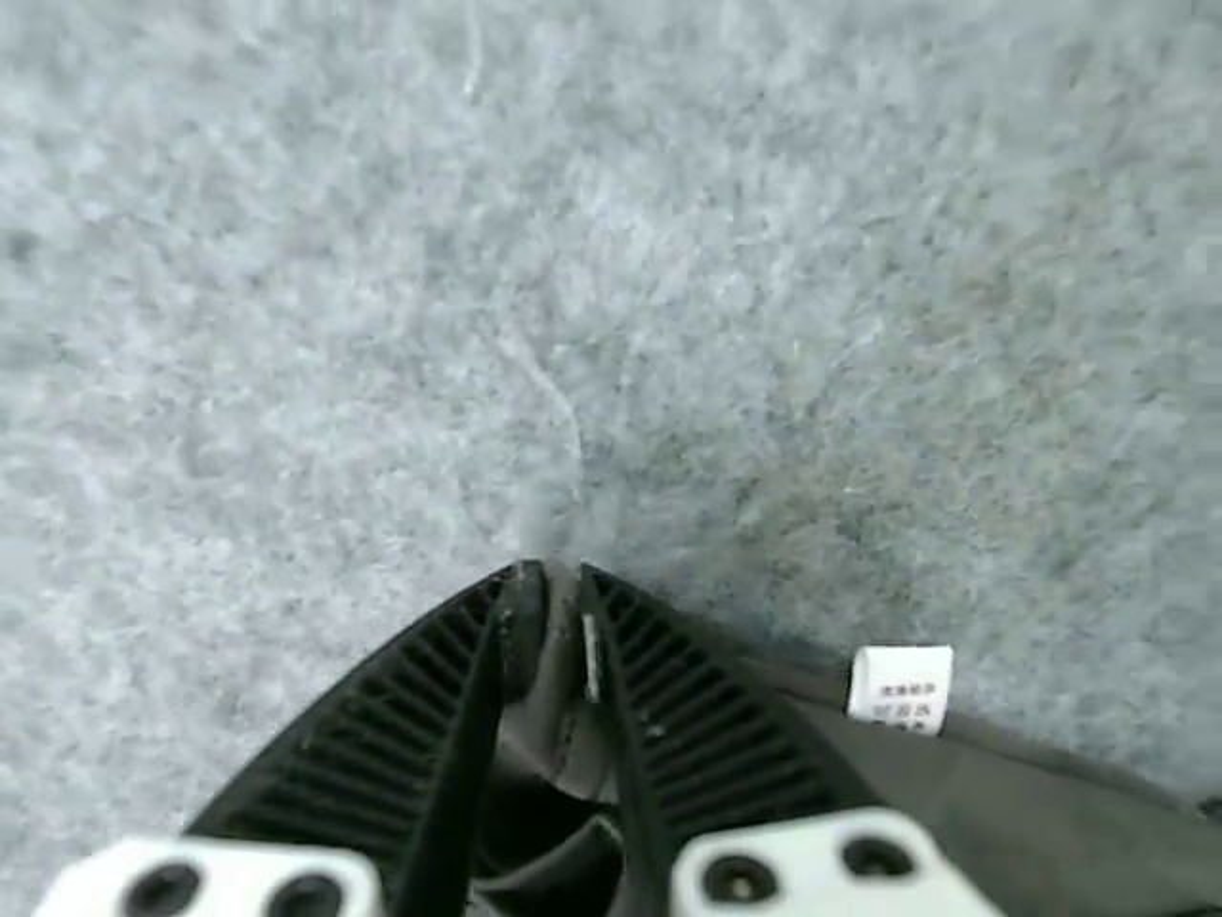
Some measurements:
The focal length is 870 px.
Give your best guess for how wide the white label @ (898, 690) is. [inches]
0.6 inches
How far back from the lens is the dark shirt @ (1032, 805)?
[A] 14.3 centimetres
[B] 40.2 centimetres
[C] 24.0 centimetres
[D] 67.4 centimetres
A
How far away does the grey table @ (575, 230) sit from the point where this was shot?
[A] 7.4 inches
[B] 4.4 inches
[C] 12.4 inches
B
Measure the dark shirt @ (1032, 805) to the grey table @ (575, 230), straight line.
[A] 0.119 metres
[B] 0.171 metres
A
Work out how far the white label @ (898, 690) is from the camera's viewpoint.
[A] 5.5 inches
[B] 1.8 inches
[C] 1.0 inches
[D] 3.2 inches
A
